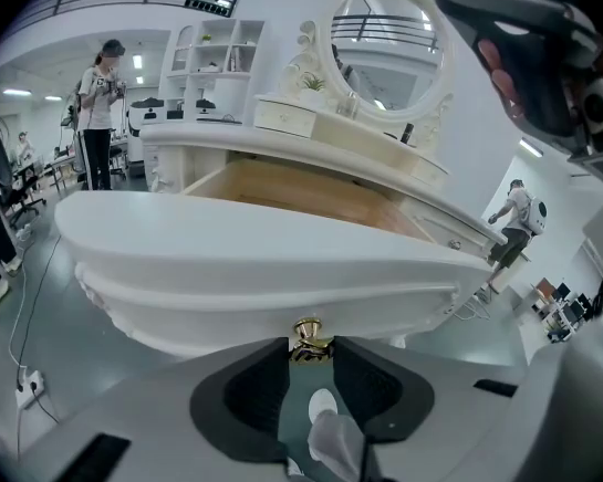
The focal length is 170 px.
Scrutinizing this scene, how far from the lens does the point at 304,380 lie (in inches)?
21.81

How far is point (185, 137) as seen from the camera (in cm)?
20.2

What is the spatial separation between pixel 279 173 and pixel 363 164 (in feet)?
0.53

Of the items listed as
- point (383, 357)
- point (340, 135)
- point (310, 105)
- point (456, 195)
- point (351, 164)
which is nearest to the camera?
point (383, 357)

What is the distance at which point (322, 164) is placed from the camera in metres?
0.24

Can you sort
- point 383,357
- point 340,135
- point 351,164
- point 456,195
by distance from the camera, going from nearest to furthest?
point 383,357, point 351,164, point 340,135, point 456,195

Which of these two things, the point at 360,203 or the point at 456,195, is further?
the point at 456,195

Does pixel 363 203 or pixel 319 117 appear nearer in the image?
pixel 363 203

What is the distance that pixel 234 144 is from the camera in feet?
0.69

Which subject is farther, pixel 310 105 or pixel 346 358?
pixel 310 105

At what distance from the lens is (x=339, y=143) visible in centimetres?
51.3

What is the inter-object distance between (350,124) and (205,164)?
16.37 inches

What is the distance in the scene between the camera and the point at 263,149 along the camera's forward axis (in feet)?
0.71

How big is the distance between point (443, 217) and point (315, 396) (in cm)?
72.7

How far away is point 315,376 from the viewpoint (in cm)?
56.3

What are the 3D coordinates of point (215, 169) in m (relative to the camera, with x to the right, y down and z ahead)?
(-0.153, -0.128, 0.273)

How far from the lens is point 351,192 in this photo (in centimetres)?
34.6

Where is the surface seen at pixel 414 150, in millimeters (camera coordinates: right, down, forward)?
(374, -316, 463)

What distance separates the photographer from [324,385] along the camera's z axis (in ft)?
1.70

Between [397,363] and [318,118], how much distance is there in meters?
0.56

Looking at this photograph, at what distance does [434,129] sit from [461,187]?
0.37 metres

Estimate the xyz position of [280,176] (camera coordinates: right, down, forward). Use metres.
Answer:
(-0.043, -0.130, 0.328)

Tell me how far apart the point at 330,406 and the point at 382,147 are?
936mm
